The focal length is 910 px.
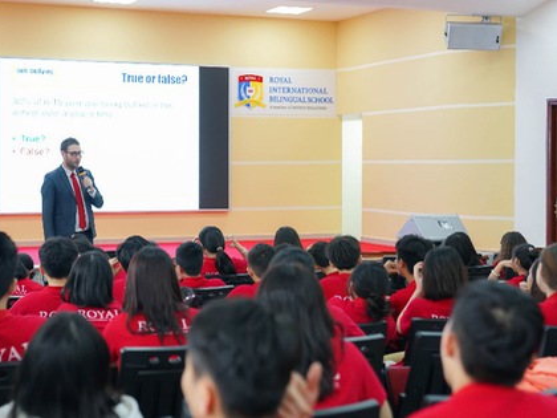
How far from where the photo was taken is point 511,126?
11636 millimetres

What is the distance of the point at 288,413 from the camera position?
1.52m

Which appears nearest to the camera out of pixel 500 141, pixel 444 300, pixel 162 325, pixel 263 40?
pixel 162 325

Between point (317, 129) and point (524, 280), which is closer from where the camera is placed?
point (524, 280)

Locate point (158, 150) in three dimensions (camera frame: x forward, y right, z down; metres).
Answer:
(13.20, -1.75, -0.85)

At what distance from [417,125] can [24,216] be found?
5633 millimetres

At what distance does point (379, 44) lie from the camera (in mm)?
13490

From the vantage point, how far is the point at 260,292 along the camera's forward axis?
242 cm

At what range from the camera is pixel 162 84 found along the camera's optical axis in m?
13.1

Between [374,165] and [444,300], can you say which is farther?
[374,165]

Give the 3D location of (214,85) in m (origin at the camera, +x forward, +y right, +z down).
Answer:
(13.49, -0.96, -1.84)

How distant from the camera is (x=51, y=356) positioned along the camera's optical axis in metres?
1.86

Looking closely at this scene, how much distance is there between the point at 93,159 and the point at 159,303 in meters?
9.83

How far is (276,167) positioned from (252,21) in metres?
2.27

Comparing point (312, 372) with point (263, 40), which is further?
point (263, 40)

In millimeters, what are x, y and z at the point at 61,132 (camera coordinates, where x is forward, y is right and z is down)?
(12508, -3016, -1071)

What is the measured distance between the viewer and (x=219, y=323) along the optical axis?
1456mm

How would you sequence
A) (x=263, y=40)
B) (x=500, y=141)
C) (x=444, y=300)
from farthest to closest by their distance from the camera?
1. (x=263, y=40)
2. (x=500, y=141)
3. (x=444, y=300)

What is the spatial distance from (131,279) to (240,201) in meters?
10.6

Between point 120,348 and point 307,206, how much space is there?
11321 millimetres

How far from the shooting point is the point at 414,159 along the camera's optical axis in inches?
509

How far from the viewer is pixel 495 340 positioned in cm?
180

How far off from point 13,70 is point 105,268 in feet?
30.7
